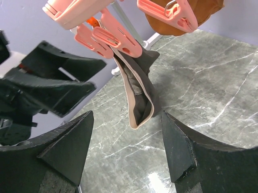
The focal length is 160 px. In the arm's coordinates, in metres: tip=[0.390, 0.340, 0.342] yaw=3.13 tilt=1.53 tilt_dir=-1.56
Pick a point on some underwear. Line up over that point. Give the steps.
Underwear: at (140, 94)
Where the gripper would land: (203, 174)
Offset right in the image ≈ -0.085 m
Offset up in the image ≈ 0.181 m
Image right, in the arm's axes = (cos(yaw), sin(yaw)) = (cos(3.13), sin(3.13)) = (-1.000, 0.012)
Image up, in the arm's axes = (-sin(yaw), cos(yaw)) = (-0.012, -1.000)
Move = offset right · image right + offset up · image up = -0.085 · (-1.000, 0.012) + 0.181 · (-0.012, -1.000) = (0.083, -0.182) m
New position = tip + move = (0.390, 0.340) + (0.083, -0.182) = (0.473, 0.158) m
Length of the move = √(0.083² + (-0.182)²) = 0.200 m
Lined up already (within 0.02 m)? 0.200 ≥ 0.02, so no
